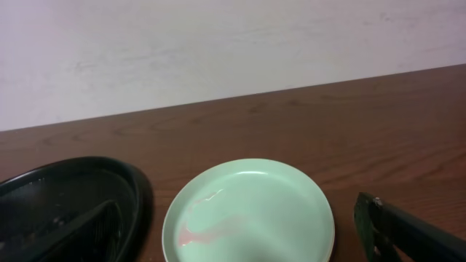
[request] Align with the plate at (250, 212): left or right? Reply in plain English.
[reply] Compared with the jaws, the plate at (250, 212) is off to the right.
[request] Going 10 cm along the direction the fingers point: short of the plate at (250, 212) still? Write 1 for yes and 0 for no.
[reply] 1
